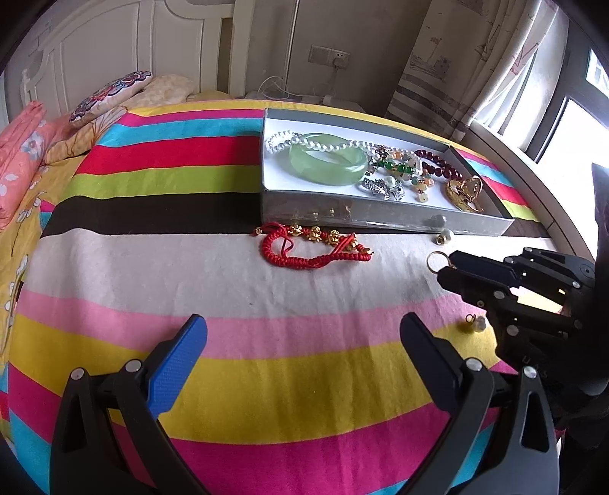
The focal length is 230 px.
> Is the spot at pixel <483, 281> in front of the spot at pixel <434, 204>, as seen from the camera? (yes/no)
Yes
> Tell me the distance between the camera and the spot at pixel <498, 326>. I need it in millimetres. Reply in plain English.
The estimated depth of the spot at pixel <498, 326> from the camera is 89 millimetres.
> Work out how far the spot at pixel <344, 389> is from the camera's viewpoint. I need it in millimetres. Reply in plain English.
The spot at pixel <344, 389> sits 108 millimetres from the camera.
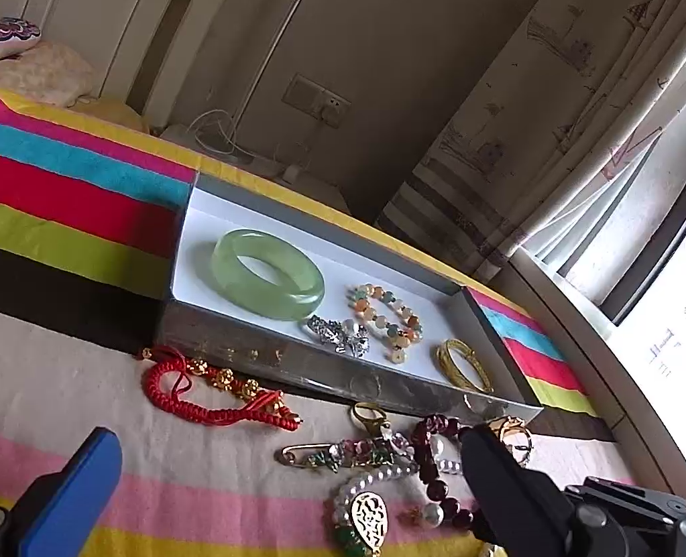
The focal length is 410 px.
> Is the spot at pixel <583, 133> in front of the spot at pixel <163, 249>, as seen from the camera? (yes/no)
No
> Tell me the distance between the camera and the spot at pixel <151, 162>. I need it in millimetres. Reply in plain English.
The estimated depth of the spot at pixel <151, 162> from the camera is 351 millimetres.
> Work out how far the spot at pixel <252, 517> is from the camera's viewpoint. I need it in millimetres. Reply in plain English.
The spot at pixel <252, 517> sits 140 millimetres from the camera.
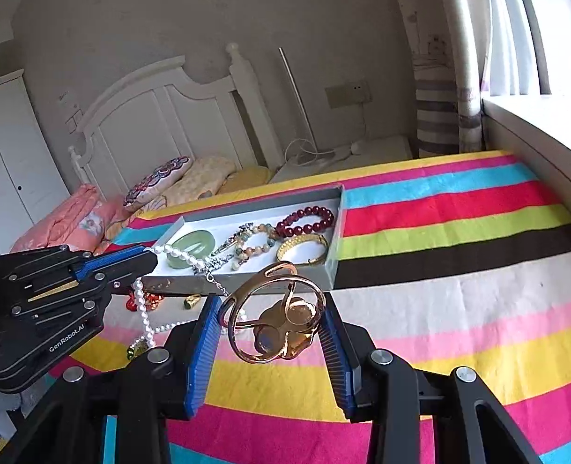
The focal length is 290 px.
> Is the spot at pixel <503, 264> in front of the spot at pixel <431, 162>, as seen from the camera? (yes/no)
Yes
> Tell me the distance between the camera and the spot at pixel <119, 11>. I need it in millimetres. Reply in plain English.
The estimated depth of the spot at pixel <119, 11> from the camera is 1019 millimetres.
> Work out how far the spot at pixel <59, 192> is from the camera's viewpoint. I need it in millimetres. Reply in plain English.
The spot at pixel <59, 192> sits 1892 millimetres from the camera.
